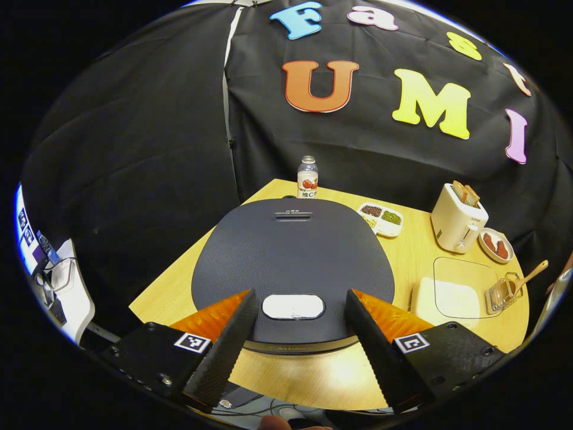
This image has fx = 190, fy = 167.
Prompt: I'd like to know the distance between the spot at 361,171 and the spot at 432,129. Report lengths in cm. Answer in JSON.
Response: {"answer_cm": 36.0}

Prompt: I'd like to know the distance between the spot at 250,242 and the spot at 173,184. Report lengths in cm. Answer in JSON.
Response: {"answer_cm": 68.8}

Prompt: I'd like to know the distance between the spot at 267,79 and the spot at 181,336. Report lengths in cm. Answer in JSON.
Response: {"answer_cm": 90.4}

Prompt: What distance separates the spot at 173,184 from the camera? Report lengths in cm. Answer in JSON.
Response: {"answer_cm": 70.9}

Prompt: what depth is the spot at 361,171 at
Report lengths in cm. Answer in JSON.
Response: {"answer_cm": 68.2}

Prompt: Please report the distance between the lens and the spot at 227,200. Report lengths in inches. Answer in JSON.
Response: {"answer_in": 38.2}

